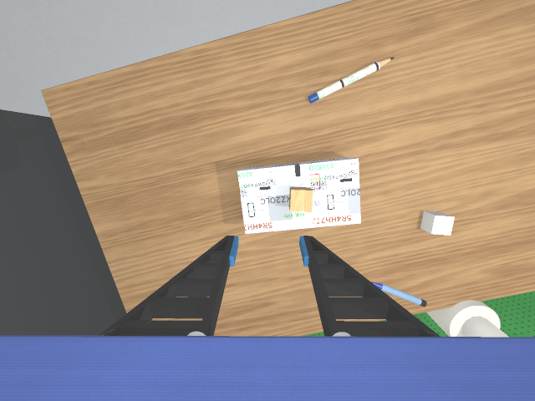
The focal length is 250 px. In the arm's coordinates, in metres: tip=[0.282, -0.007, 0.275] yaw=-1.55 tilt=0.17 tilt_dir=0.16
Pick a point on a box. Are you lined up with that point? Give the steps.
Box: at (275, 190)
Spot straight below the gripper: (272, 184)
Error right in the picture: about 0.004 m
Error up in the picture: about -0.009 m
Picture right, in the arm's axes = (cos(yaw), sin(yaw)) = (cos(-1.55), sin(-1.55)) = (0.021, -1.000)
Picture up, in the arm's axes = (-sin(yaw), cos(yaw)) = (1.000, 0.021)
Move = error right * picture right + error up * picture up = 0.004 * (0.021, -1.000) + (-0.009) * (1.000, 0.021) = (-0.009, -0.004) m
Target = tip + move = (0.282, -0.007) + (-0.009, -0.004) = (0.273, -0.011) m
Distance to move = sqrt((-0.009)^2 + (-0.004)^2) = 0.010 m
Lined up (within 0.02 m)? 0.010 < 0.02, so yes
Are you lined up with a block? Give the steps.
Block: at (301, 199)
Spot straight below the gripper: (272, 184)
Error right in the picture: about 0.040 m
Error up in the picture: about -0.016 m
Picture right, in the arm's axes = (cos(yaw), sin(yaw)) = (cos(-1.55), sin(-1.55)) = (0.021, -1.000)
Picture up, in the arm's axes = (-sin(yaw), cos(yaw)) = (1.000, 0.021)
Move = error right * picture right + error up * picture up = 0.040 * (0.021, -1.000) + (-0.016) * (1.000, 0.021) = (-0.015, -0.040) m
Target = tip + move = (0.282, -0.007) + (-0.015, -0.040) = (0.267, -0.047) m
Distance to move = sqrt((-0.015)^2 + (-0.040)^2) = 0.043 m
Lined up (within 0.02 m)? 0.043 >= 0.02, so no
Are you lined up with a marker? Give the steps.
Marker: at (348, 80)
Spot straight below the gripper: (272, 184)
Error right in the picture: about 0.116 m
Error up in the picture: about 0.158 m
Picture right, in the arm's axes = (cos(yaw), sin(yaw)) = (cos(-1.55), sin(-1.55)) = (0.021, -1.000)
Picture up, in the arm's axes = (-sin(yaw), cos(yaw)) = (1.000, 0.021)
Move = error right * picture right + error up * picture up = 0.116 * (0.021, -1.000) + 0.158 * (1.000, 0.021) = (0.160, -0.113) m
Target = tip + move = (0.282, -0.007) + (0.160, -0.113) = (0.442, -0.120) m
Distance to move = sqrt(0.160^2 + (-0.113)^2) = 0.196 m
Lined up (within 0.02 m)? 0.196 >= 0.02, so no
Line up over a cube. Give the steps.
Cube: at (437, 223)
Spot straight below the gripper: (272, 184)
Error right in the picture: about 0.269 m
Error up in the picture: about -0.067 m
Picture right, in the arm's axes = (cos(yaw), sin(yaw)) = (cos(-1.55), sin(-1.55)) = (0.021, -1.000)
Picture up, in the arm's axes = (-sin(yaw), cos(yaw)) = (1.000, 0.021)
Move = error right * picture right + error up * picture up = 0.269 * (0.021, -1.000) + (-0.067) * (1.000, 0.021) = (-0.061, -0.270) m
Target = tip + move = (0.282, -0.007) + (-0.061, -0.270) = (0.221, -0.277) m
Distance to move = sqrt((-0.061)^2 + (-0.270)^2) = 0.277 m
Already lined up (within 0.02 m)? 0.277 >= 0.02, so no
